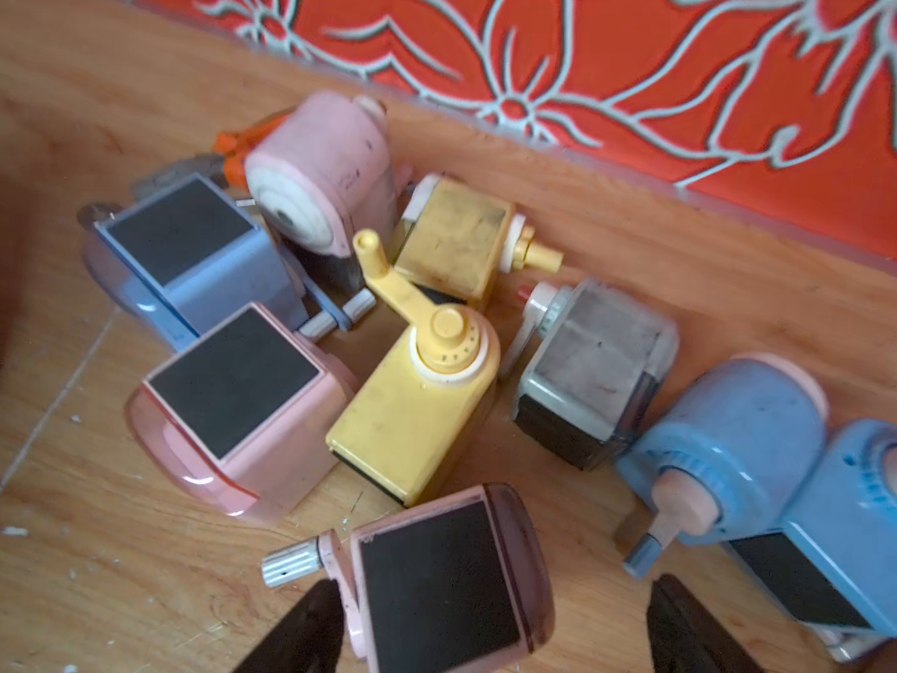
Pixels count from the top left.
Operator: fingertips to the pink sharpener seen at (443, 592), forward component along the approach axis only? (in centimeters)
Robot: 3.0cm or so.
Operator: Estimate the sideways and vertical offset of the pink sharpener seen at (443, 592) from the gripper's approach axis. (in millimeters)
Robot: You'd move 19mm left and 37mm down.
